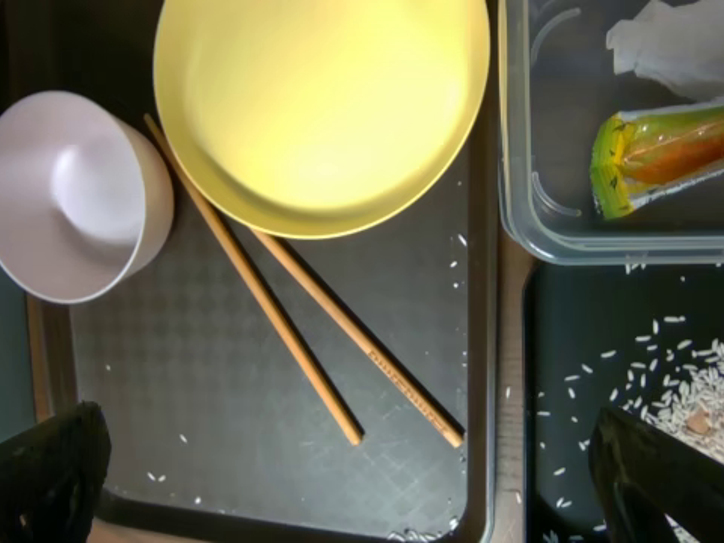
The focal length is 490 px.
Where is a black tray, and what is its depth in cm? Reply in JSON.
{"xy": [201, 379], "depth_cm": 32.2}
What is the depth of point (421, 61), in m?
0.259
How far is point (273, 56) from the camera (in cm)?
28.1
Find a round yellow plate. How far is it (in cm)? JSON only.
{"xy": [319, 91], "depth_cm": 27.6}
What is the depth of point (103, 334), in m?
0.339
